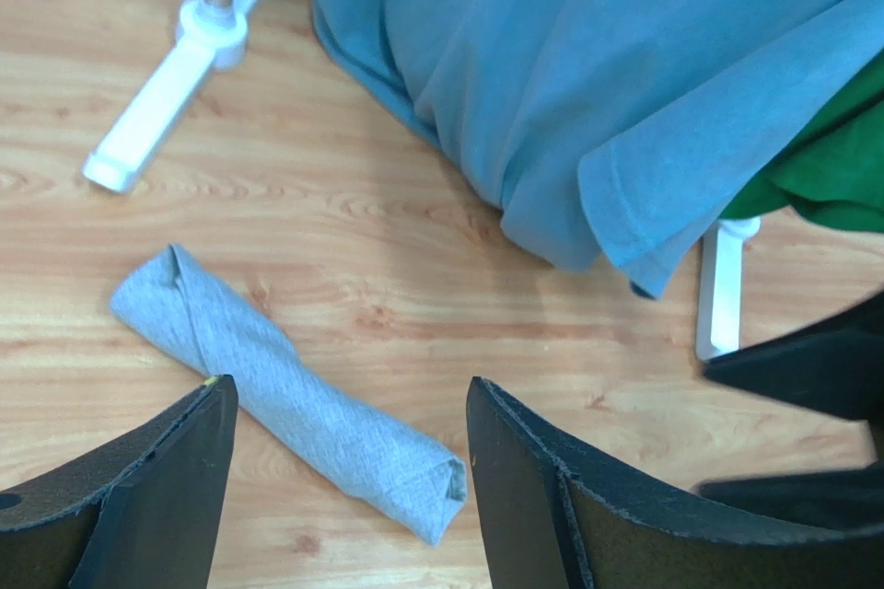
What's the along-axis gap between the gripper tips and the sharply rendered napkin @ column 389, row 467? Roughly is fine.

8 centimetres

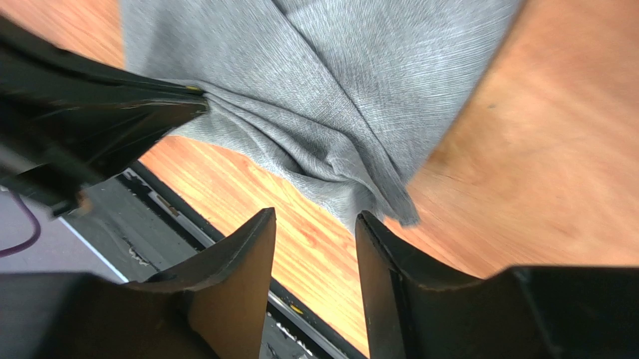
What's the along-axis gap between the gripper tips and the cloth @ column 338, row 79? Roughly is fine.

8 centimetres

